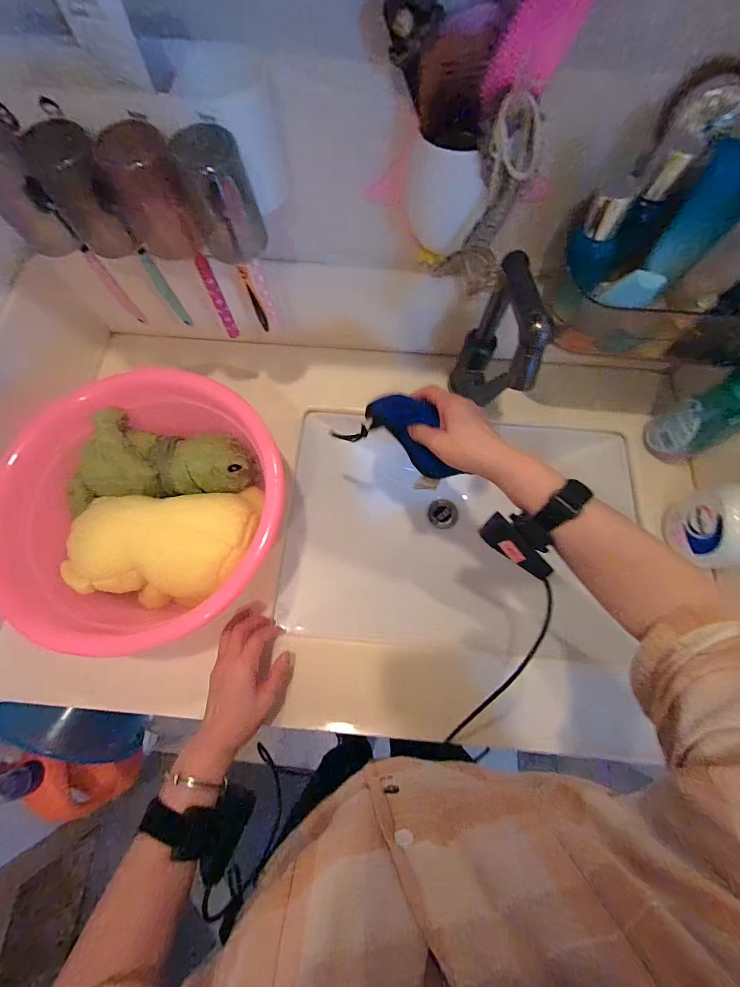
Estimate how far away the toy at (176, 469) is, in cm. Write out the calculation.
Edge pixels: (68, 494), (258, 464)
Physical span ≈ 25.3 cm
Apparent span = sqrt((258 - 68)^2 + (494 - 464)^2) = 192 px
Focal length ≈ 350 px
Depth = focal length * physical span / apparent span = 350 * 25.3 / 192 = 46.1 cm
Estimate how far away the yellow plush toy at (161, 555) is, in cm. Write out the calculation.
Edge pixels: (65, 550), (254, 537)
Physical span ≈ 23.4 cm
Apparent span = sqrt((254 - 65)^2 + (550 - 537)^2) = 189 px
Depth = focal length * physical span / apparent span = 350 * 23.4 / 189 = 43.3 cm
